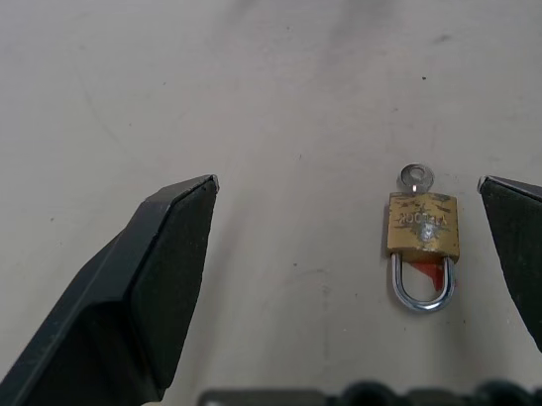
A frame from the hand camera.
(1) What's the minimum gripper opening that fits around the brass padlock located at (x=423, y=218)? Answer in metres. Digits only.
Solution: 0.022
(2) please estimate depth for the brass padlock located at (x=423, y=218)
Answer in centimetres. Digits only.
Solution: 12.9
